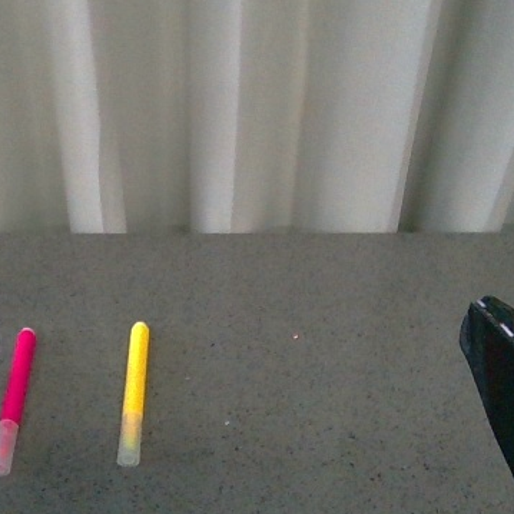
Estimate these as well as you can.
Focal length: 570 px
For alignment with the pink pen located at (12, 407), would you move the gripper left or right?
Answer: Left
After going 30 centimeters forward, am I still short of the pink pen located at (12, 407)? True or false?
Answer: False
